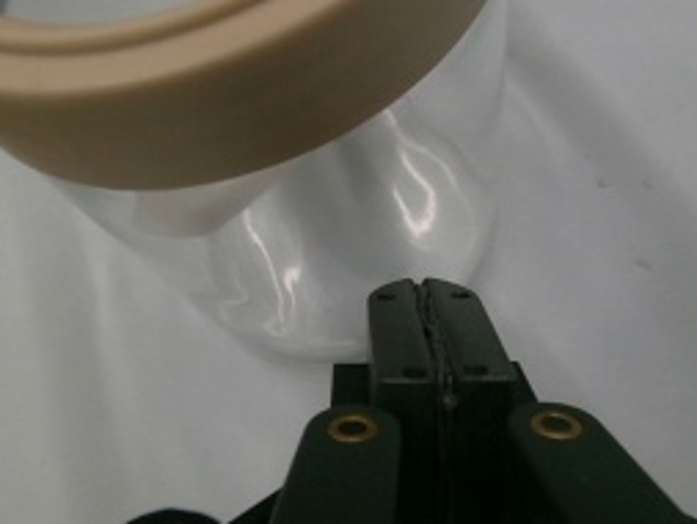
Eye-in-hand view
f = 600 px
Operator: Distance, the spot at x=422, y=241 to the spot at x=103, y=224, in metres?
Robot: 0.089
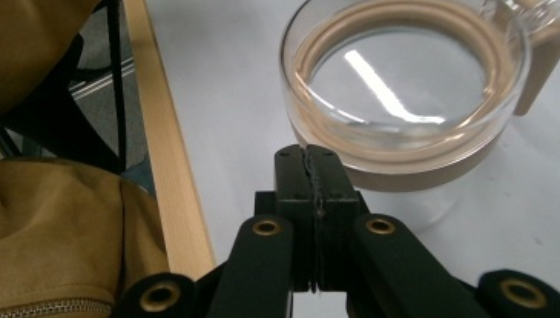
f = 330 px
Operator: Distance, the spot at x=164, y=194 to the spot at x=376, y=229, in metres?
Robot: 0.192
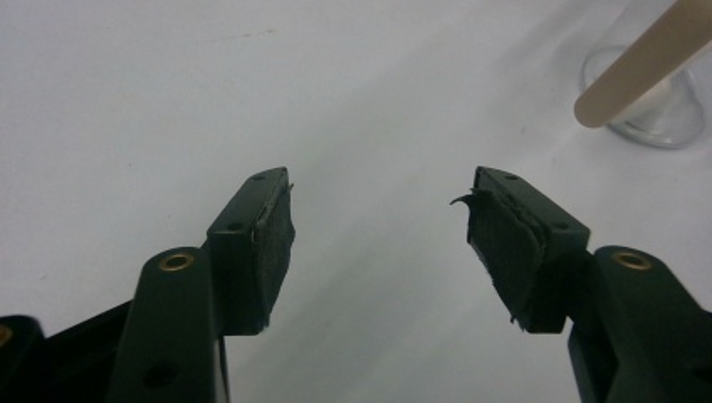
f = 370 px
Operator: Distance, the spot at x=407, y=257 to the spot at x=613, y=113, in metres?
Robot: 0.115
